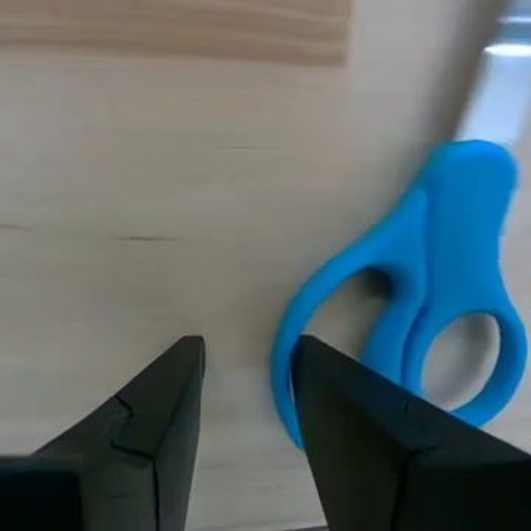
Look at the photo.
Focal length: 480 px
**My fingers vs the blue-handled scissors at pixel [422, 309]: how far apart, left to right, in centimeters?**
right: 3.8

